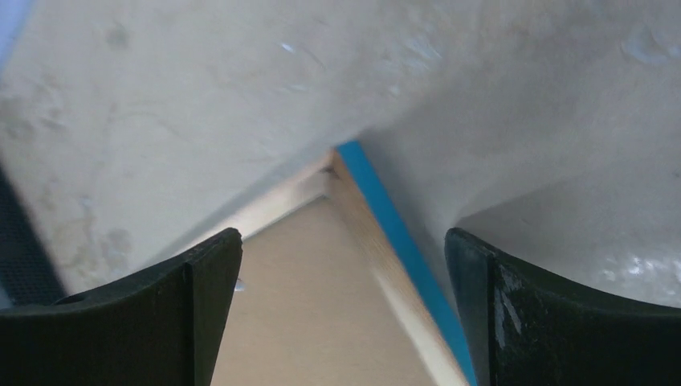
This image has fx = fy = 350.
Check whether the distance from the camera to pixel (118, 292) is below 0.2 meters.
Yes.
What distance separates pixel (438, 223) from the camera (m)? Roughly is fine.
About 0.15 meters.
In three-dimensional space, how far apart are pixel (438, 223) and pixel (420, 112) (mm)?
About 49 millimeters.
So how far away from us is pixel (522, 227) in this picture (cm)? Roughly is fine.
About 14 centimeters.
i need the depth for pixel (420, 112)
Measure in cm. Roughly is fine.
About 14 centimeters.
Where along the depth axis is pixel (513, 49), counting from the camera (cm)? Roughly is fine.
About 12 centimeters.
